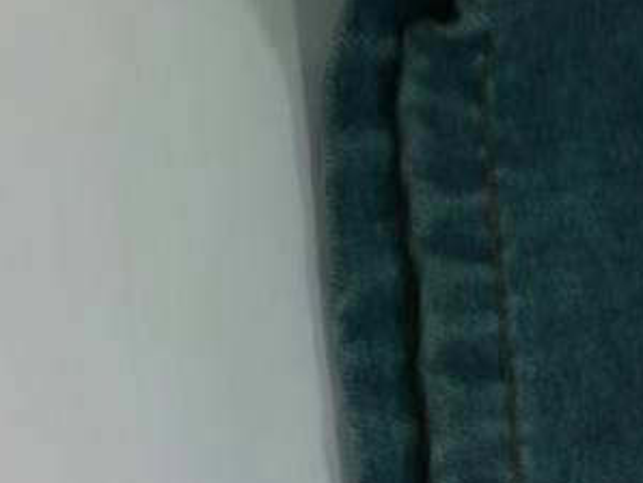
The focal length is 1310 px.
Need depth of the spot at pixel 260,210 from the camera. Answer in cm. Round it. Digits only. 18
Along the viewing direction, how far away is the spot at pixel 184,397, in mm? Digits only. 175
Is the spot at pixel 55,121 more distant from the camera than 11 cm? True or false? True
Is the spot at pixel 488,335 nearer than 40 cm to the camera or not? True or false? True
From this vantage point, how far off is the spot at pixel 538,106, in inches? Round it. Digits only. 8
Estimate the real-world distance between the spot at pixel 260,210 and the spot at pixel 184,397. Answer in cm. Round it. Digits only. 3
